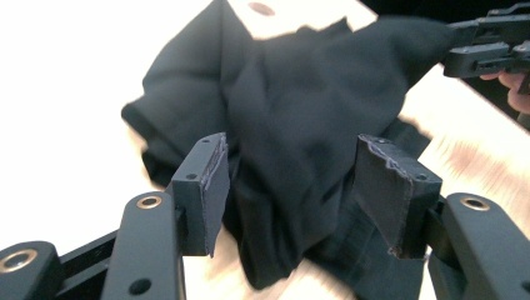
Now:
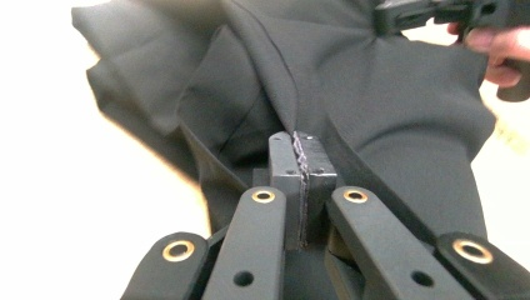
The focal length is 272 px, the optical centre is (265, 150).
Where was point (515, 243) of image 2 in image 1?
hidden
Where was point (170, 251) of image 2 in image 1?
on the gripper
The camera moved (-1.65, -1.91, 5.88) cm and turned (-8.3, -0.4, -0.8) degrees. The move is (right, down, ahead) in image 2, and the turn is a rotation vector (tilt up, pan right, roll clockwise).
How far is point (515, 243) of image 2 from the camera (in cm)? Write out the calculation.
In image 1: hidden, so can't triangulate
Depth by eye ≈ 21.1 cm
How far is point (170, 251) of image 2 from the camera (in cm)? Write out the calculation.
In image 1: it moves with the camera, so can't triangulate
Depth by eye ≈ 5.8 cm
